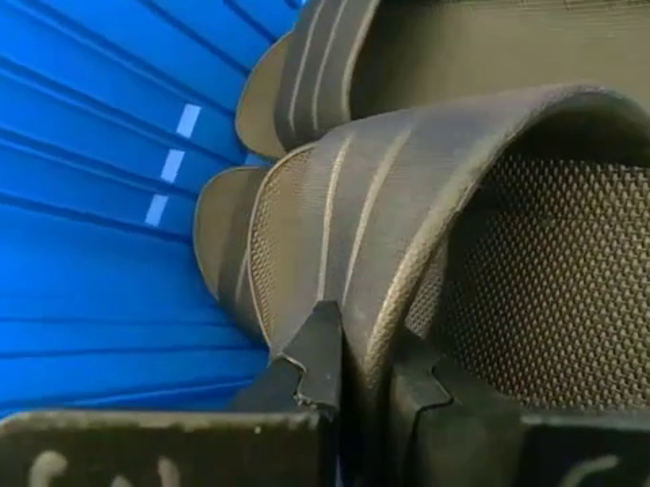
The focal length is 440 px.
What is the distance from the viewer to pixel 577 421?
36mm

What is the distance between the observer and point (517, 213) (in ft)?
0.426

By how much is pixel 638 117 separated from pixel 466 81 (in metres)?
0.119

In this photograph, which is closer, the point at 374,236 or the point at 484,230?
the point at 374,236

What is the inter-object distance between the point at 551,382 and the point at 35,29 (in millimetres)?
257

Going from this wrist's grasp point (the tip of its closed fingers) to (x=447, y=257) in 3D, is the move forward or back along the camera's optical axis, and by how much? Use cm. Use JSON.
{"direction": "forward", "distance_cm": 3.4}

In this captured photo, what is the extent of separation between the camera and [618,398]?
0.113 metres

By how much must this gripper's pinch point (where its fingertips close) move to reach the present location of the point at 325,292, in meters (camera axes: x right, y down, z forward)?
(-0.005, -0.008, 0.000)

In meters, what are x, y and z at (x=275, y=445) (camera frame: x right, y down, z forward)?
(-0.004, 0.016, 0.035)

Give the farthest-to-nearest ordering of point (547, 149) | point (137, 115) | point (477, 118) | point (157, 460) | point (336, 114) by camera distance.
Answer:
point (137, 115) > point (336, 114) > point (547, 149) > point (477, 118) > point (157, 460)

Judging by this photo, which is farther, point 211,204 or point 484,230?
point 211,204

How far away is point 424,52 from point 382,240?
16.9cm

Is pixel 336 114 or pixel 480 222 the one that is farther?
pixel 336 114

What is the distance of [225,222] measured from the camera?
258mm

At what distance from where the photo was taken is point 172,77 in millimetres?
259

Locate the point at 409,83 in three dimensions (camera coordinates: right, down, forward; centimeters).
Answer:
(4.2, -8.1, 22.3)

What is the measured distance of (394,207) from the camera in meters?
0.091

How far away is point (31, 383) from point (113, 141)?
0.441 feet

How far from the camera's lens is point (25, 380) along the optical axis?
176mm

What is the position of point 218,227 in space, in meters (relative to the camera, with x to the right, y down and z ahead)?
(-0.065, -0.009, 0.264)

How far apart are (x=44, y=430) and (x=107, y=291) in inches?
9.41

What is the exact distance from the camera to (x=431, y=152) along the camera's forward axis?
0.301 ft

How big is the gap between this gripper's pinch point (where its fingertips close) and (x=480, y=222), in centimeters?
5.7

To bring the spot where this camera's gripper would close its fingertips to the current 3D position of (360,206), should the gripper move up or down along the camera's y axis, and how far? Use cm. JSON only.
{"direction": "up", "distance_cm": 2.9}

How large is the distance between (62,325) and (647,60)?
0.932ft

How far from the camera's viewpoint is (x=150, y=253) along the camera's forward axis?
0.900 feet

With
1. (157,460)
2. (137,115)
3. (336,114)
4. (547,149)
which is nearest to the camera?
(157,460)
